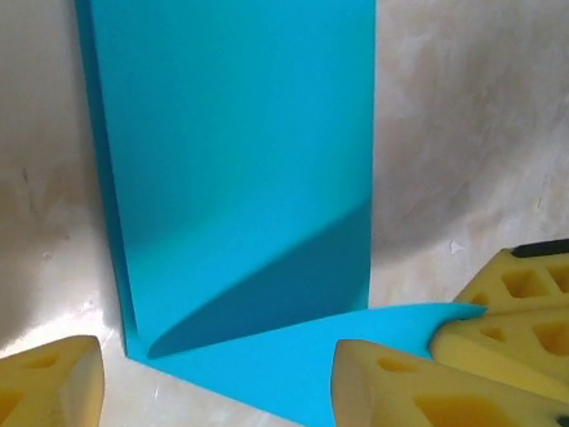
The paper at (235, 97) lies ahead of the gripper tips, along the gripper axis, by 50 mm.
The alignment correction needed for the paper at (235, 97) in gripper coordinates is 4 mm to the right and 35 mm up.
